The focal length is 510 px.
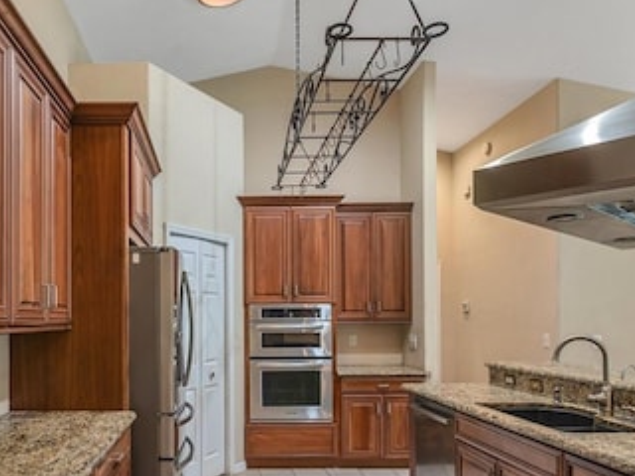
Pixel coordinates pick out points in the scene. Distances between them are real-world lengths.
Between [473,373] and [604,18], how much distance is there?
11.5 feet

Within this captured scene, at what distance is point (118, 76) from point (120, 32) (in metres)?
0.51

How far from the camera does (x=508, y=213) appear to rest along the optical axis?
213 centimetres

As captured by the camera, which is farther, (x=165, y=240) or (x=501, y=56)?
(x=501, y=56)

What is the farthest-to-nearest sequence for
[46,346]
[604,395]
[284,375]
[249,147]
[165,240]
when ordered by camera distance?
[249,147] → [284,375] → [165,240] → [604,395] → [46,346]

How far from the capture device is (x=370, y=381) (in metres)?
4.81

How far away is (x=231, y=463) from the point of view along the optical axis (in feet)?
14.1

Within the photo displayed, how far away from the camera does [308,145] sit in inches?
240

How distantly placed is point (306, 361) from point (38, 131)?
3.32 metres

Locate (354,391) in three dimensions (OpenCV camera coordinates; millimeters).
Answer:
(311, 1455, 4776)

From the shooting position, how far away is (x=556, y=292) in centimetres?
473

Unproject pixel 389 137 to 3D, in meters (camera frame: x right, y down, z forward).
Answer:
(0.69, -1.02, 5.96)

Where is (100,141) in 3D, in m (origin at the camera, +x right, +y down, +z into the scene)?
(-1.15, -0.50, 2.59)

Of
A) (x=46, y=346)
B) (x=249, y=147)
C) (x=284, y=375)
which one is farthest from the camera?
(x=249, y=147)

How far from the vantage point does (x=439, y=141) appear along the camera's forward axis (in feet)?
22.4

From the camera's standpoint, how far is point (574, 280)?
4768 millimetres

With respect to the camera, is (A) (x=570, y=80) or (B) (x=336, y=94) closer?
(A) (x=570, y=80)

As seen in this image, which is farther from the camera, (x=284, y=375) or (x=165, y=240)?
(x=284, y=375)

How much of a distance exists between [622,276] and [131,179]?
4.20 metres

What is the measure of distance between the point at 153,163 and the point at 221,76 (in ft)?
8.18

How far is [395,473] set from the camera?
15.3 feet

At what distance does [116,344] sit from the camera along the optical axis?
2.40 m

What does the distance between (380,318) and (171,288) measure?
308 centimetres
